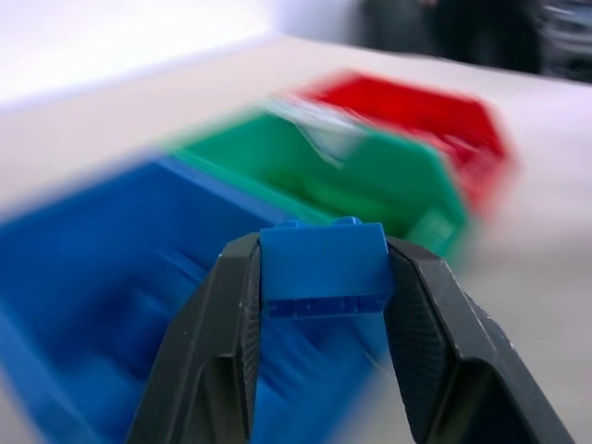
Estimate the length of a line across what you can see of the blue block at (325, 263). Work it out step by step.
Physical size ~ 2.3 cm
Edges: (323, 226), (329, 316)
Size in pixels = sqrt((329 - 323)**2 + (316 - 226)**2) = 90 px
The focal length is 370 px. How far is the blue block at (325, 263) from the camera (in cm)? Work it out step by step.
Distance from the camera = focal length * physical size / size in pixels = 370 * 2.3 / 90 = 9.5 cm
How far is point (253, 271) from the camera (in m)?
0.08
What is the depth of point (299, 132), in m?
0.29
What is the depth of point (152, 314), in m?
0.21
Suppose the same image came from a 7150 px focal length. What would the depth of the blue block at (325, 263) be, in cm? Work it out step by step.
Distance from the camera = focal length * physical size / size in pixels = 7150 * 2.3 / 90 = 182.7 cm
